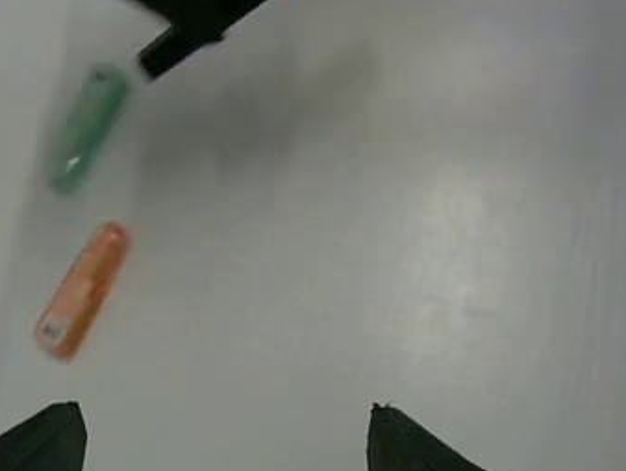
| the orange highlighter at 65,321 left-right relation to gripper | Left. |
| fingertip approach distance the orange highlighter at 65,321 | 20cm. |
